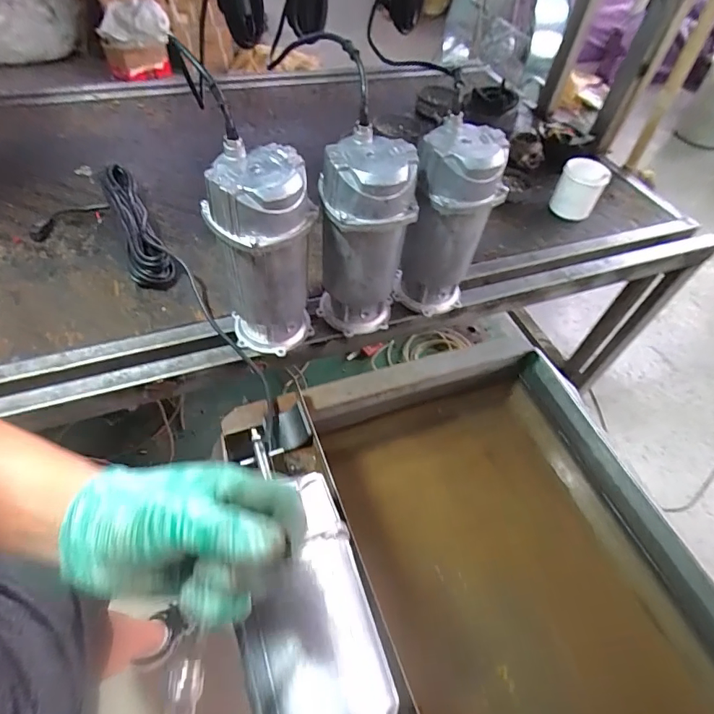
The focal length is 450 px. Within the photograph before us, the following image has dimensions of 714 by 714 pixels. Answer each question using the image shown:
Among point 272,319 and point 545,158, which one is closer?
point 272,319

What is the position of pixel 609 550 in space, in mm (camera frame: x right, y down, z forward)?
(406, 310, 715)

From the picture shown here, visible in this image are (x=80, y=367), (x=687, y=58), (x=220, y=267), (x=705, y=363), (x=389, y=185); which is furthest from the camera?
(x=705, y=363)

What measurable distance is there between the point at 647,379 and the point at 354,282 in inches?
65.76

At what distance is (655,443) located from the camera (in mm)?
1658

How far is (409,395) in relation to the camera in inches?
29.77

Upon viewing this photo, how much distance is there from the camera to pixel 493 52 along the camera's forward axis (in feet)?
7.12

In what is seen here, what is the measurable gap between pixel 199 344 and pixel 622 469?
0.71 m

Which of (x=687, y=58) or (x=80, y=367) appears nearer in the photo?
(x=80, y=367)

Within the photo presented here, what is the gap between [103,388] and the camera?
688 mm

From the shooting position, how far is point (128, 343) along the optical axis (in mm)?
737

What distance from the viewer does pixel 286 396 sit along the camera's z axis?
2.206 feet

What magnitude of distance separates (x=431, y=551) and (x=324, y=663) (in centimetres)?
40.4

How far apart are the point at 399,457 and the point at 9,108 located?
139.6 cm

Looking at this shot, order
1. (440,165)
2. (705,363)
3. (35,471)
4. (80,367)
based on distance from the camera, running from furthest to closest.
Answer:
(705,363), (80,367), (440,165), (35,471)

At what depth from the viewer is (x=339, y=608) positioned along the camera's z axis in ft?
1.39

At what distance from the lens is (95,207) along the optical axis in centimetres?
95.0

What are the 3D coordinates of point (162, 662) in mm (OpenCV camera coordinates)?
(-481, 754, 1099)

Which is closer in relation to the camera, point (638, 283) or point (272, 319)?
point (272, 319)

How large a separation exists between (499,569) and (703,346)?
184.1 centimetres

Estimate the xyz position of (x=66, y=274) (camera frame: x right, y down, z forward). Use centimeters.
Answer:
(-55.8, -15.9, 85.4)

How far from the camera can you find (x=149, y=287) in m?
0.81

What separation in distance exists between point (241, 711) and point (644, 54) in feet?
6.04
